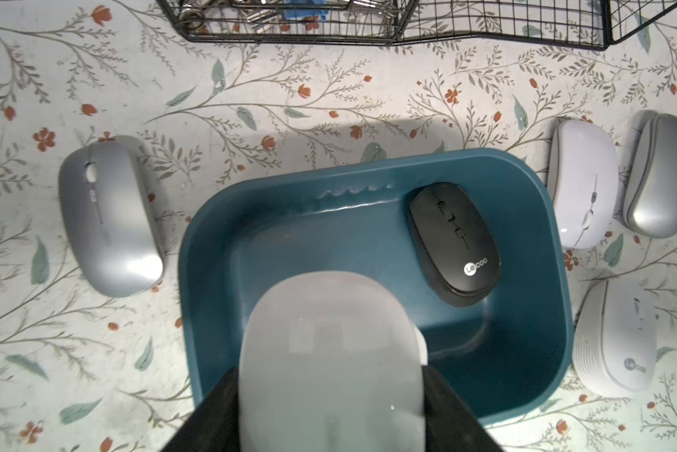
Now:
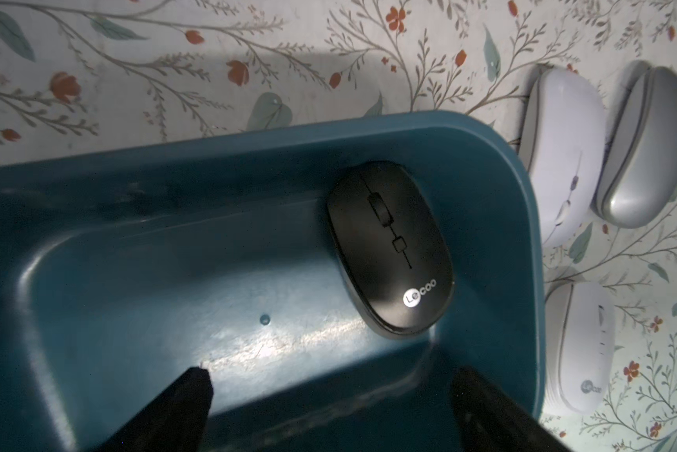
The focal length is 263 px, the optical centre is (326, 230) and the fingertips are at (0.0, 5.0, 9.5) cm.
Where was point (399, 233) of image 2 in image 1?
[459, 225]
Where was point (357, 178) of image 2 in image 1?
[429, 192]
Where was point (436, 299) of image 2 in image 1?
[488, 273]
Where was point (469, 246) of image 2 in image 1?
[510, 236]
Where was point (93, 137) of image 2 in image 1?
[278, 169]
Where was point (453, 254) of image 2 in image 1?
[498, 245]
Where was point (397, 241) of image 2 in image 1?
[458, 231]
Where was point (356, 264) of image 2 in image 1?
[430, 244]
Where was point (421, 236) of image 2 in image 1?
[475, 228]
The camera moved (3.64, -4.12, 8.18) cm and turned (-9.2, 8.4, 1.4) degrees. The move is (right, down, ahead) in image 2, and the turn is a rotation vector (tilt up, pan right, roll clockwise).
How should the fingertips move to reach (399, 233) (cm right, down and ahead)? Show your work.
Match in image 1: (459, 225)
Lens distortion: small
Corrected for the turn = (459, 225) rotated by (9.2, -8.4, -1.4) degrees = (415, 181)
Parallax in y = 181 - 233 = -52 px
Pixels from centre = 181 - 230 = -49 px
Depth = (focal length * move down - pixels from centre * move ahead) / parallax = (263 * (-4.12) - (-49) * 8.18) / (-52) = (-1083.56 - (-400.82)) / (-52) = -682.74 / (-52) = 13.1 cm
Right of the camera = (x - centre x) * depth / focal length = (399 - 326) * 13.1 / 263 = 3.6 cm
Down from the camera = (y - centre y) * depth / focal length = (233 - 230) * 13.1 / 263 = 0.1 cm
From the fingertips = (right, down, depth) - fingertips = (3.6, 0.1, 13.1) - (0.0, 5.0, 9.5) = (3.6, -4.9, 3.6) cm
Between the fingers? no
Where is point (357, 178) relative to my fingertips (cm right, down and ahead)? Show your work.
Match in image 1: (429, 192)
Lens distortion: small
Corrected for the turn = (429, 192) rotated by (9.2, -8.4, -1.4) degrees = (388, 148)
Parallax in x = 388 - 357 = 31 px
Pixels from centre = 388 - 326 = 62 px
Depth = (focal length * move right - pixels from centre * move ahead) / parallax = (263 * 3.64 - 62 * 8.18) / 31 = (957.32 - 507.16) / 31 = 450.16 / 31 = 14.5 cm
Right of the camera: about 1.7 cm
Down from the camera: about -2.6 cm
From the fingertips = (right, down, depth) - fingertips = (1.7, -2.6, 14.5) - (0.0, 5.0, 9.5) = (1.7, -7.6, 5.0) cm
Between the fingers? no
